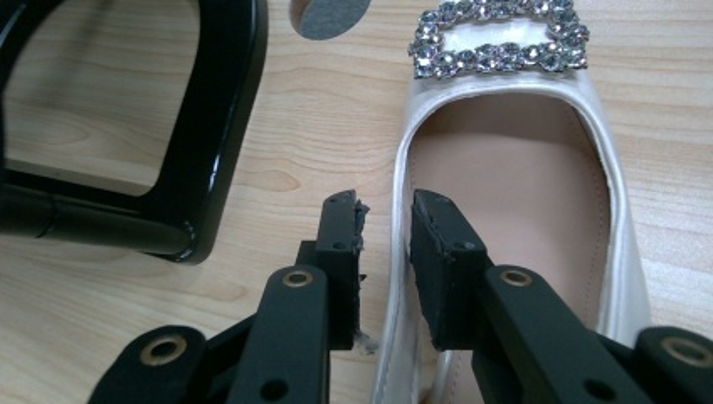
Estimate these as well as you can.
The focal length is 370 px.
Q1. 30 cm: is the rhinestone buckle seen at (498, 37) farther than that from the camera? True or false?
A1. false

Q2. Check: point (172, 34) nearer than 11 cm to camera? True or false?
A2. false

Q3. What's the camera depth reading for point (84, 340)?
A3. roughly 20.6 cm

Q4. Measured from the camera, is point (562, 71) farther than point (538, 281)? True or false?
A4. true

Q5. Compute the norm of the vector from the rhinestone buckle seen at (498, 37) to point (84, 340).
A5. roughly 25.5 cm

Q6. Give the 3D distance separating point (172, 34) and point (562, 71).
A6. roughly 23.4 cm

